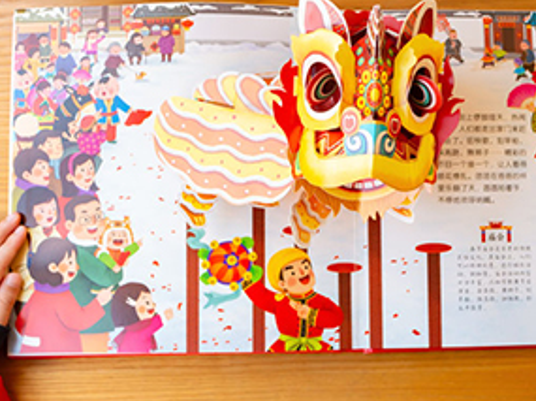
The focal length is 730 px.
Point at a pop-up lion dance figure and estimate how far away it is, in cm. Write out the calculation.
Position in the image: (320, 123)
Edges: (177, 172), (452, 74)
Apparent span = sqrt((452 - 177)**2 + (172 - 74)**2) = 292 px
True span ~ 20.2 cm
Distance from the camera = focal length * true span / apparent span = 730 * 20.2 / 292 = 50.5 cm
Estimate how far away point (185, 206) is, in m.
0.572
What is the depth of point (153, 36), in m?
0.579
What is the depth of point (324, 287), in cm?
57.4
